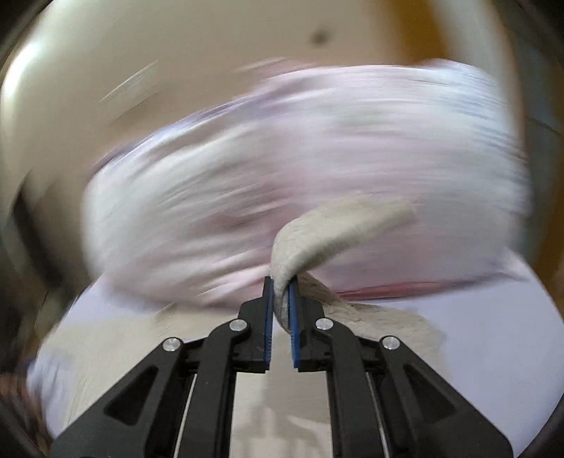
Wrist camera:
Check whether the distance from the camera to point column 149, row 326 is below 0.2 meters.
No

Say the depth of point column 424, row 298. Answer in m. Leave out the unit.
0.289

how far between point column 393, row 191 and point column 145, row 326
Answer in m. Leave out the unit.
0.469

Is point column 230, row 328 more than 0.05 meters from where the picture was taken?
Yes

